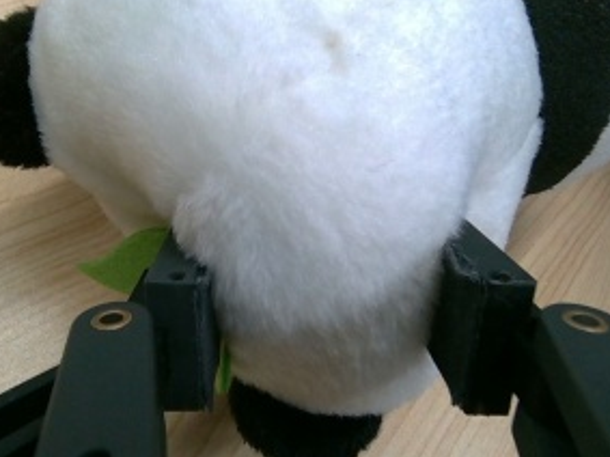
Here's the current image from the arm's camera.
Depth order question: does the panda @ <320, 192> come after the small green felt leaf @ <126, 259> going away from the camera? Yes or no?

No.

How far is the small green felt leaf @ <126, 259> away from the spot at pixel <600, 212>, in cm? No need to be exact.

26 cm.

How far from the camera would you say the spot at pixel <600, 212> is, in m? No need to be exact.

0.27 m.

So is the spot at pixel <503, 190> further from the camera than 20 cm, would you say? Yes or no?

No.

